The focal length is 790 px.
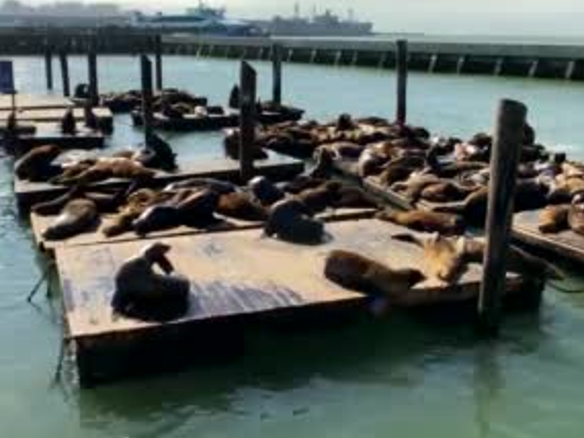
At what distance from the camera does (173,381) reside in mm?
5378

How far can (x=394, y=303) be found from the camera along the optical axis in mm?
5973

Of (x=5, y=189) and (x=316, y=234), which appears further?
(x=5, y=189)

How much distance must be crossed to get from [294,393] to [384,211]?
140 inches

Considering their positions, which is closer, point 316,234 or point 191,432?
point 191,432

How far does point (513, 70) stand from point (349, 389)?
36.7m

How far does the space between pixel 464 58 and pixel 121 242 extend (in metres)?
37.3

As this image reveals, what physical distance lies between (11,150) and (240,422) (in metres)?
10.8

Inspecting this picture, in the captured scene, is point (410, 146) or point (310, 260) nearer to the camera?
point (310, 260)

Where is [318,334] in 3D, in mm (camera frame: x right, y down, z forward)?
(205, 867, 5954)

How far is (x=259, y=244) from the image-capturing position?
7116 millimetres

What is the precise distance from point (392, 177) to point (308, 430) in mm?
6479

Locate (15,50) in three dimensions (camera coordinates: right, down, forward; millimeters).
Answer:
(-24999, -15347, 71763)

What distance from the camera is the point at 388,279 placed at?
5.95 metres

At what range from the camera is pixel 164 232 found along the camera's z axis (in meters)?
7.61

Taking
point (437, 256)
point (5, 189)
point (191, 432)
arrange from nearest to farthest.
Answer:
point (191, 432) < point (437, 256) < point (5, 189)

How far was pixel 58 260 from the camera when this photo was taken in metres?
6.68

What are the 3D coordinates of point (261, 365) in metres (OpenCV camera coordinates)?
(-0.21, 1.04, 5.65)

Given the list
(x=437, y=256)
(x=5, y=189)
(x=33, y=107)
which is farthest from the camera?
(x=33, y=107)

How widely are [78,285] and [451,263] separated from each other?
9.51ft

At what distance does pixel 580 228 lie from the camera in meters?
7.88

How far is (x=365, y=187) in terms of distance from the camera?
1135 cm

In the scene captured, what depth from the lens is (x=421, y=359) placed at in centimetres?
578
